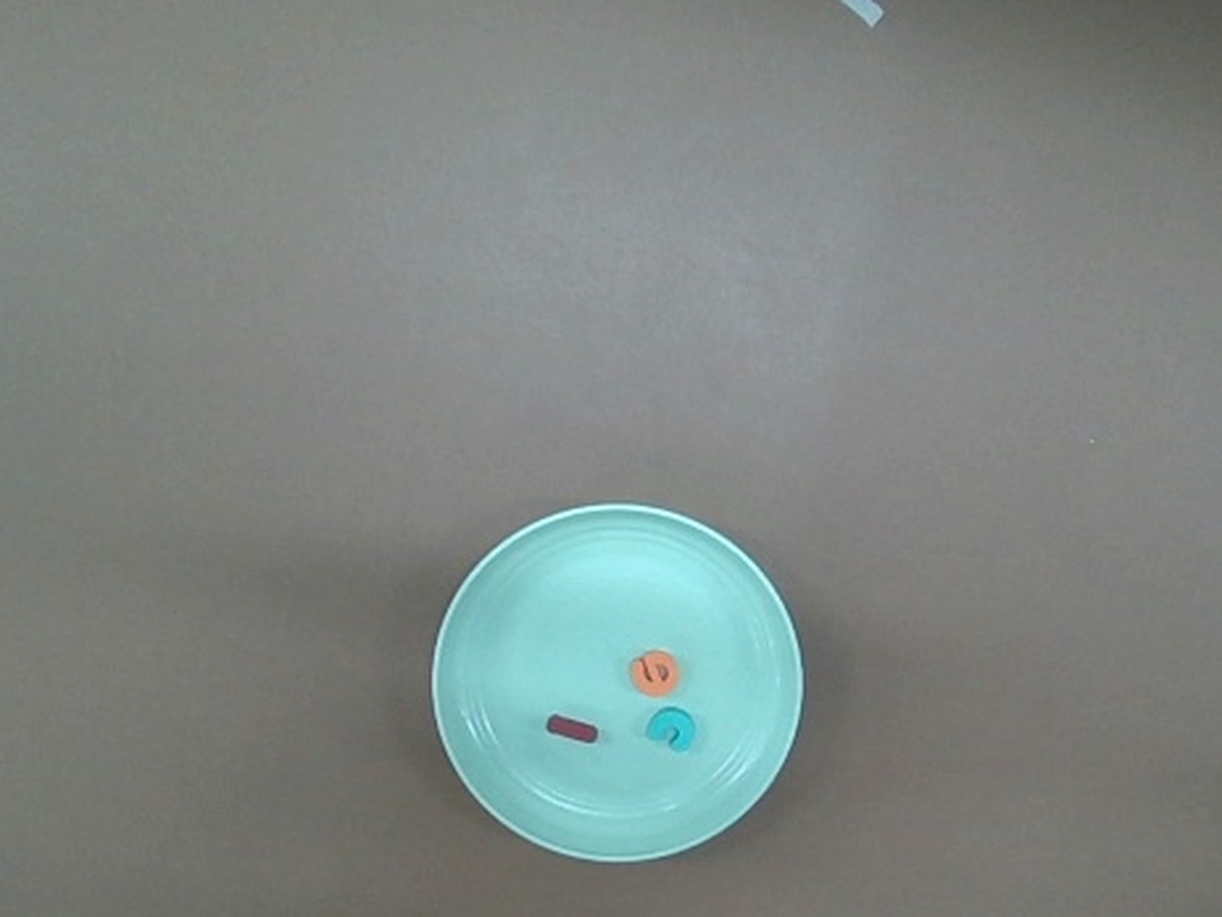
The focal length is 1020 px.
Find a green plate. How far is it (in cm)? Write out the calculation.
Location: (591, 586)
Endpoints: (433, 683), (801, 683)
Apparent span = 801 - 433 = 368 px
True span ~ 19.7 cm
Depth = focal length * true span / apparent span = 1020 * 19.7 / 368 = 54.6 cm
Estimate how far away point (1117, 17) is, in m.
0.517
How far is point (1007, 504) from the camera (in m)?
0.560
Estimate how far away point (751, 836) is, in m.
0.590
